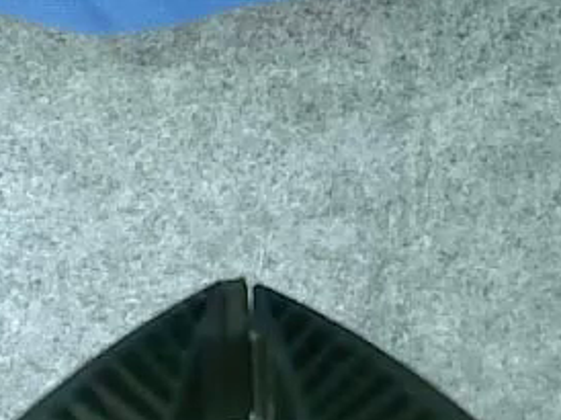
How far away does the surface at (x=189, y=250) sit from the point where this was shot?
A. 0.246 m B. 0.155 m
A.
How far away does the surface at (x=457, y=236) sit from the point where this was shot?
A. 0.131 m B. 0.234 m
B.
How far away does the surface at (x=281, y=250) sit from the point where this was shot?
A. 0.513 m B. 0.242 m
B.
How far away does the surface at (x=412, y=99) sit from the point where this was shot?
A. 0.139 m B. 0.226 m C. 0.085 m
B.
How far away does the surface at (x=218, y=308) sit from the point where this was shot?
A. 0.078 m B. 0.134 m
B.
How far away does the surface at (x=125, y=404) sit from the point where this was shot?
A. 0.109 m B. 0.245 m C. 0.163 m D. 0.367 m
A.
